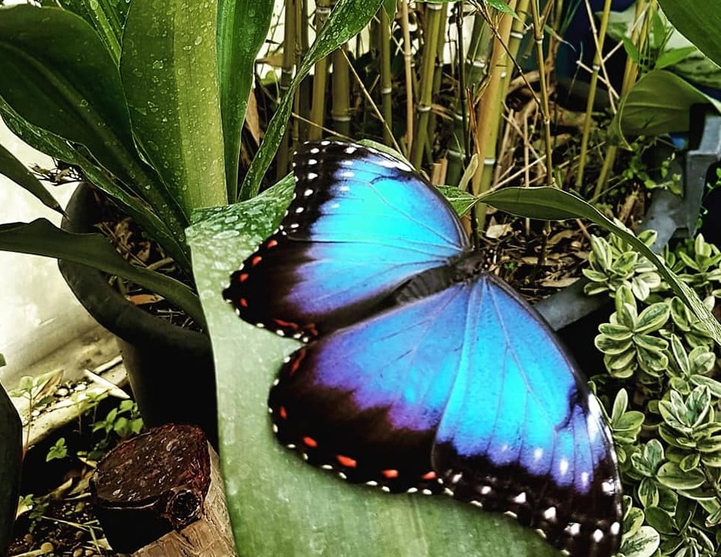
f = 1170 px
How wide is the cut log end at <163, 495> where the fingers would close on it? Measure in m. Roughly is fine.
around 0.06 meters
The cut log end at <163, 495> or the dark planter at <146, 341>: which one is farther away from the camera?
the dark planter
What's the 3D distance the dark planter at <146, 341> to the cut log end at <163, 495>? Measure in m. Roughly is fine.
around 0.14 meters
